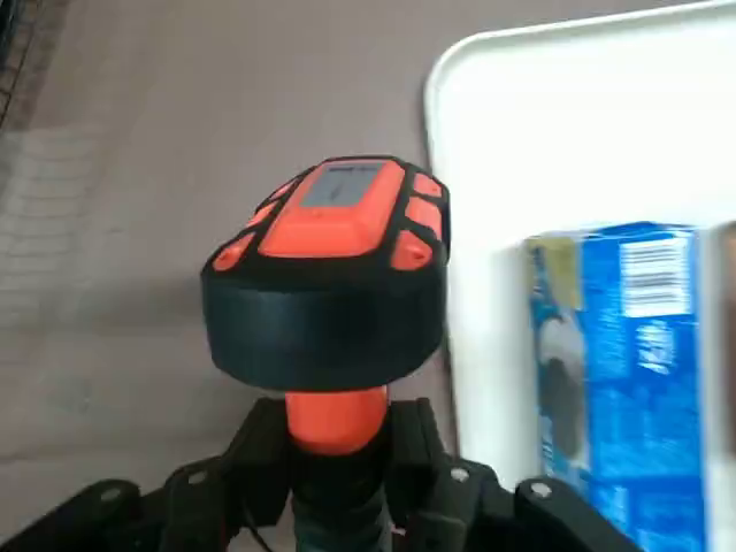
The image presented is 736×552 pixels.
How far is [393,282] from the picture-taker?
84 millimetres

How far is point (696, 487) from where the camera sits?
0.649 feet

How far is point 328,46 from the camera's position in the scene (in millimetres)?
246

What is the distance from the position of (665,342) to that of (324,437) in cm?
16.3

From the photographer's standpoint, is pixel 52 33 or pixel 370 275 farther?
pixel 52 33

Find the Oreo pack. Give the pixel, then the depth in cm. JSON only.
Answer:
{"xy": [627, 367], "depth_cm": 19.7}

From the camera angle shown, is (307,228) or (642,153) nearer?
(307,228)

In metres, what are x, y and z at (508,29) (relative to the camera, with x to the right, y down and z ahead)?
(0.074, -0.135, 0.236)

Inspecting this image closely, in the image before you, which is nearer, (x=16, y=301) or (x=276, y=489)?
(x=276, y=489)

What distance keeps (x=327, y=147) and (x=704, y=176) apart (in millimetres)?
206

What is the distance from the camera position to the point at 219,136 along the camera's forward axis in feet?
0.836

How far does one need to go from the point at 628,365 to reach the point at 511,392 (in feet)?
0.238

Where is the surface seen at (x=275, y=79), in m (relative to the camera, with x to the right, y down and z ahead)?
(-0.054, -0.113, 0.250)

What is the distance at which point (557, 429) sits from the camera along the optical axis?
0.773ft

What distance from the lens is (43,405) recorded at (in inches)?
10.91

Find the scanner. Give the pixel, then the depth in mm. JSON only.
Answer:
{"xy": [331, 282], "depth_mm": 83}

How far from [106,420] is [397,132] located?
249 mm

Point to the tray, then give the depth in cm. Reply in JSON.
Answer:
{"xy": [483, 151], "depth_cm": 24.4}

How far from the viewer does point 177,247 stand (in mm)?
262

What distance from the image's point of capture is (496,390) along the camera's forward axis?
25.5 centimetres
